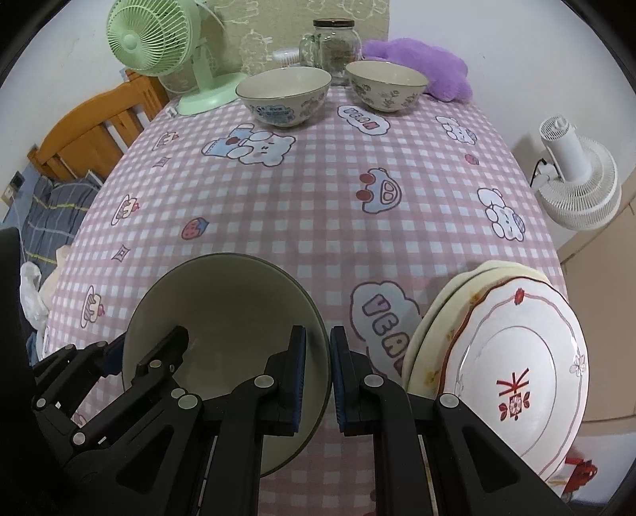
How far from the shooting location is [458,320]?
0.442ft

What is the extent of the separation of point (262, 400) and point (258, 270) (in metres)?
0.077

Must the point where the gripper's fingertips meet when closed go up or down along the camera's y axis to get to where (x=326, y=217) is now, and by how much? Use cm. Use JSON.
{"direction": "up", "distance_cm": 8.8}

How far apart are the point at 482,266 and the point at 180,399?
0.671ft

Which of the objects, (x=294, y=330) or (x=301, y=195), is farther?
(x=301, y=195)

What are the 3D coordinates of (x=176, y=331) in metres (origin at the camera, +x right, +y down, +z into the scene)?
(-0.090, 0.038, 0.136)

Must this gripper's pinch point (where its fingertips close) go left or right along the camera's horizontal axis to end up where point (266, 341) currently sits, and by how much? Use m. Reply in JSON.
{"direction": "left", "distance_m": 0.033}

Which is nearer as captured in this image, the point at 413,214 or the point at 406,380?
the point at 406,380

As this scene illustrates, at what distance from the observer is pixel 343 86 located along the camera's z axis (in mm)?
356

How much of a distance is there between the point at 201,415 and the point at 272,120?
305 mm

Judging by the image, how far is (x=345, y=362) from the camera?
9.0 cm

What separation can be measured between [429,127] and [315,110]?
0.573 feet

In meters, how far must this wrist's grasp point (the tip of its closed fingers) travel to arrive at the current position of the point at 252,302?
0.047

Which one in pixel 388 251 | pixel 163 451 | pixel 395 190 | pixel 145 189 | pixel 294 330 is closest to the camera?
pixel 163 451

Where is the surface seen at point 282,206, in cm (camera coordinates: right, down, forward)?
(-3.4, -6.5, 23.5)

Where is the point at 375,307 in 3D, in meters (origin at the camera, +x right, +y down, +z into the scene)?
(0.047, 0.028, 0.189)

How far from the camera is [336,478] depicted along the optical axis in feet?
0.437

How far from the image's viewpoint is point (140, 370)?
0.097 metres

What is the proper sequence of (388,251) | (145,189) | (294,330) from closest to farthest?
(294,330) → (388,251) → (145,189)

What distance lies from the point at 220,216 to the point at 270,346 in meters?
0.152

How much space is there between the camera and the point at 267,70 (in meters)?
0.410

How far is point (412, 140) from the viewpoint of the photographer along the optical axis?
0.278m

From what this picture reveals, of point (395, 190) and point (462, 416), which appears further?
point (395, 190)

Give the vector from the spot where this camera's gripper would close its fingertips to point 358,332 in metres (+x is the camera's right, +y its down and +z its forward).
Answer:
(0.031, 0.010, 0.052)

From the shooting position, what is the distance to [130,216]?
0.249 m

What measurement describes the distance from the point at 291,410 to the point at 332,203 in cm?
20.1

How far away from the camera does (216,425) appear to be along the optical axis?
2.52 inches
